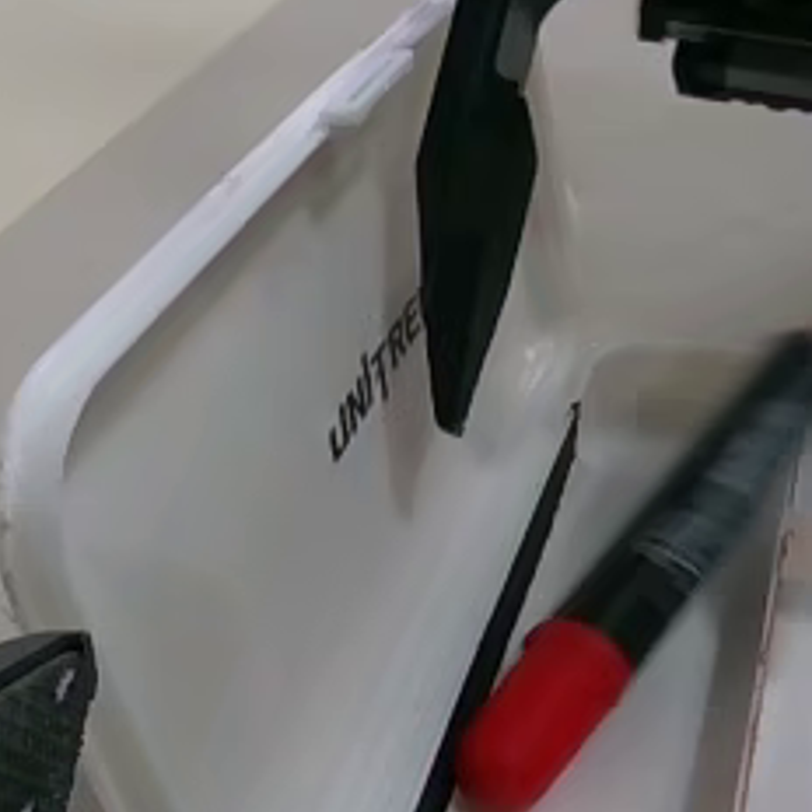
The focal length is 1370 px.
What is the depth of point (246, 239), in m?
0.153
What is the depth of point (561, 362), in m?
0.280
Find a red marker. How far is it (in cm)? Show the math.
Position in the image: (649, 575)
Endpoints: (609, 544), (686, 605)
Apparent span = sqrt((686 - 609)**2 + (605 - 544)**2) = 98 px
Physical span ~ 1.6 cm
Distance = focal length * physical span / apparent span = 1370 * 1.6 / 98 = 22.4 cm
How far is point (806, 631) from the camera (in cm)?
22.8
